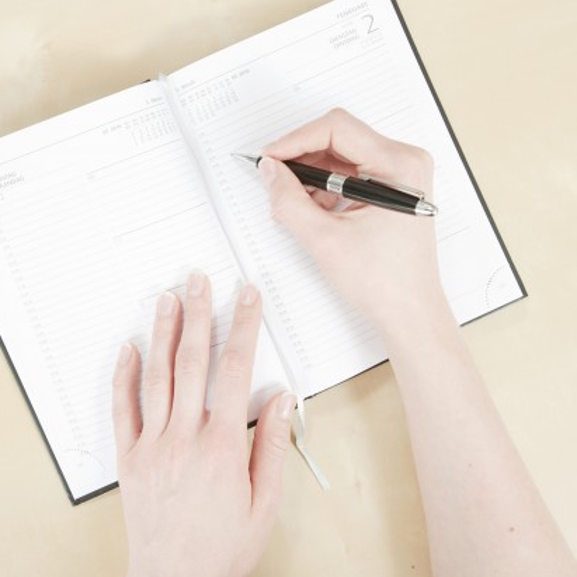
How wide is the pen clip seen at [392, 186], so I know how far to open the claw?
roughly 3 mm

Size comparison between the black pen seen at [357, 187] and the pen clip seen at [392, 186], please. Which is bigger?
The bigger one is the black pen.

